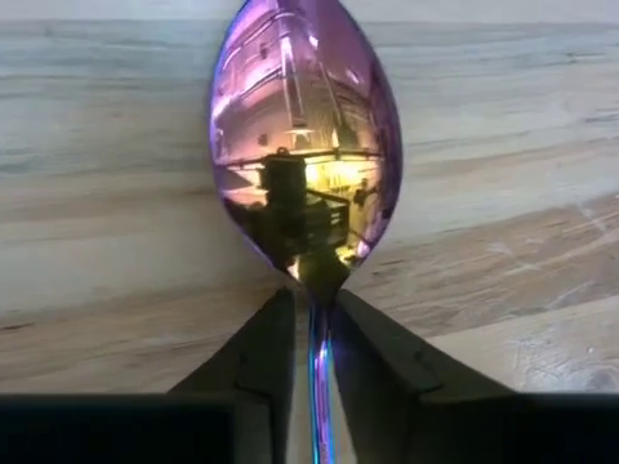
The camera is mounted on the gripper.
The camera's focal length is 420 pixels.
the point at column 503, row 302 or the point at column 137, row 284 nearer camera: The point at column 137, row 284.
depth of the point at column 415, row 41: 10 cm.
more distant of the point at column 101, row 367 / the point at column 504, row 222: The point at column 504, row 222.
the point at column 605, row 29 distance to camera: 12 cm.
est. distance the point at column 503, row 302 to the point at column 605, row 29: 8 cm.
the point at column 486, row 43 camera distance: 11 cm.
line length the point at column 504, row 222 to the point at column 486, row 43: 5 cm.
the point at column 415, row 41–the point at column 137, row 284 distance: 9 cm.
